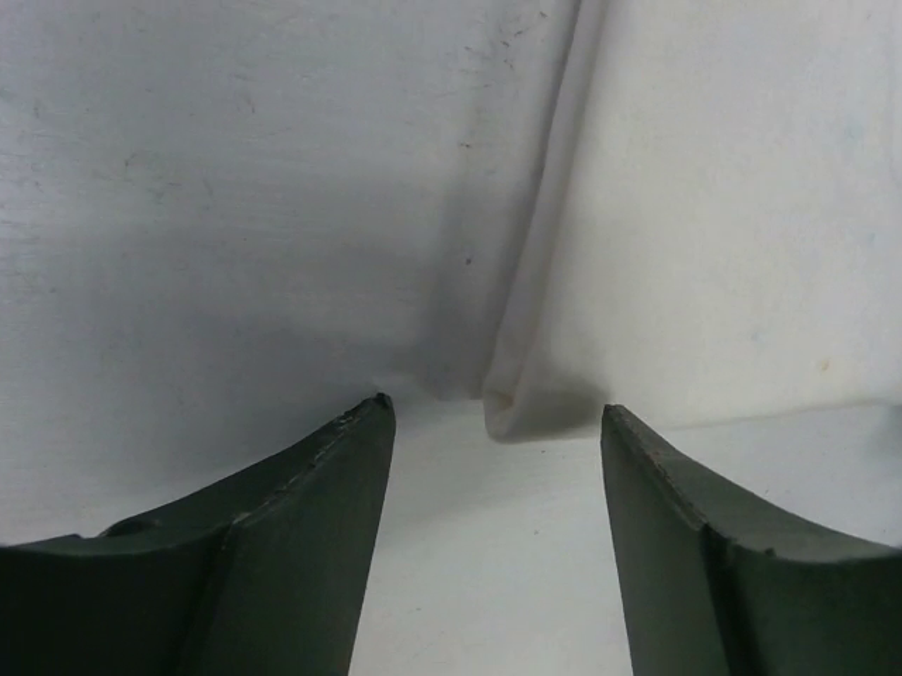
The cloth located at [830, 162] sits 13 centimetres from the gripper's fingertips.
